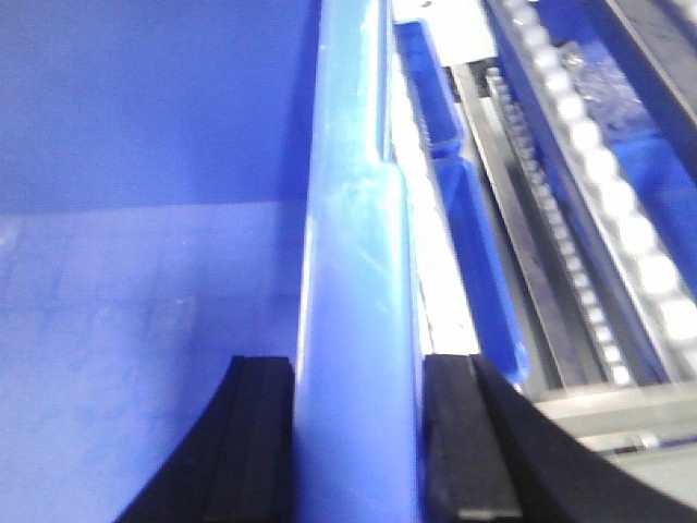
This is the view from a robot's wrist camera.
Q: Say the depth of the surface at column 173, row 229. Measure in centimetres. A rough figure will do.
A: Approx. 32 cm.
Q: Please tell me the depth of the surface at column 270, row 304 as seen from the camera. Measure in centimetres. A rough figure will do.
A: Approx. 30 cm.
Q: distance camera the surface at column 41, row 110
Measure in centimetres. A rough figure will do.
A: Approx. 25 cm.
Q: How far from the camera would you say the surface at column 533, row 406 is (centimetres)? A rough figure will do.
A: Approx. 9 cm.
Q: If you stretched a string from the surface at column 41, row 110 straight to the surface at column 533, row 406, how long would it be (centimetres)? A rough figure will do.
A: Approx. 25 cm.
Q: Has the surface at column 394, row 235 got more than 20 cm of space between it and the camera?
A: No.
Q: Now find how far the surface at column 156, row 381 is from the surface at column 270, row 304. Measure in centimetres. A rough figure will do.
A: Approx. 7 cm.
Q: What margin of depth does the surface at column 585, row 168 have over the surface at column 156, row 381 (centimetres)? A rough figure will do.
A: Approx. 17 cm.
